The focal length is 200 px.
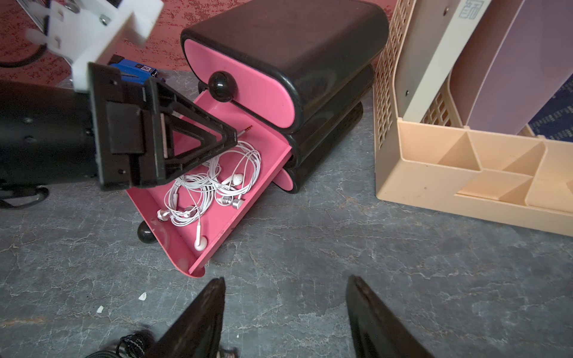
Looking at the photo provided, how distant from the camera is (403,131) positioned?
272 millimetres

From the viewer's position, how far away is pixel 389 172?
0.264 meters

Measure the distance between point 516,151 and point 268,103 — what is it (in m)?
0.318

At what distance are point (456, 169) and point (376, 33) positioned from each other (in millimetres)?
177

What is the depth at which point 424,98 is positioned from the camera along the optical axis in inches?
9.43

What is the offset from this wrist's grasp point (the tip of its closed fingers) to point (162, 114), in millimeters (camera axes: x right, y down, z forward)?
(-84, -90, 45)

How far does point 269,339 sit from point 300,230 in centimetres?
12.2

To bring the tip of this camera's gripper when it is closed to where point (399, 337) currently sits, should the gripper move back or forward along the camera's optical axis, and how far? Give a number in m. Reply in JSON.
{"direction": "back", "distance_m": 0.034}

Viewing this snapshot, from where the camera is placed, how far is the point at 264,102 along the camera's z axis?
0.209m

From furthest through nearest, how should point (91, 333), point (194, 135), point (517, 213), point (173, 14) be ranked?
1. point (173, 14)
2. point (517, 213)
3. point (91, 333)
4. point (194, 135)

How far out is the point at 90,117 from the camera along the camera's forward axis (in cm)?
11.9

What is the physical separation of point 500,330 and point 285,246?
247 millimetres

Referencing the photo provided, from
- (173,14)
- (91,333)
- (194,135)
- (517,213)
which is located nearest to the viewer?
(194,135)

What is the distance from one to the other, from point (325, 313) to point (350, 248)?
0.080 meters

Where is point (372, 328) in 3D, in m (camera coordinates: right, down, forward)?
(0.029, 0.047, 0.066)

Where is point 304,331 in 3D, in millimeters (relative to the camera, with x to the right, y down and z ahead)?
(24, 161, 223)

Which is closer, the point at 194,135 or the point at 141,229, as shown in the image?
the point at 194,135

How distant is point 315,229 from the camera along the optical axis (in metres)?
0.286

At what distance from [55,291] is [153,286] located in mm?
124

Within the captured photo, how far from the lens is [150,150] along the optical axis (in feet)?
0.433

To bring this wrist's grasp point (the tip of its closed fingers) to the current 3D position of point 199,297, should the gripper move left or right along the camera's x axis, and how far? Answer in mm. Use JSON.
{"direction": "left", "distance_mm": 34}

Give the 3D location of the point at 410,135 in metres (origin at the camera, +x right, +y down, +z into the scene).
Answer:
(0.175, -0.050, 0.275)

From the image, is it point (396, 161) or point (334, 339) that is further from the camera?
point (396, 161)

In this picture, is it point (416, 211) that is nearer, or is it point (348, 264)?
point (348, 264)

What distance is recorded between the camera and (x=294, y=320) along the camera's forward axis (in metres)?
0.228

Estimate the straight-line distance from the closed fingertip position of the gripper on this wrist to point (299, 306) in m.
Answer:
0.169

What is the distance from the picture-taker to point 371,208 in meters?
0.301
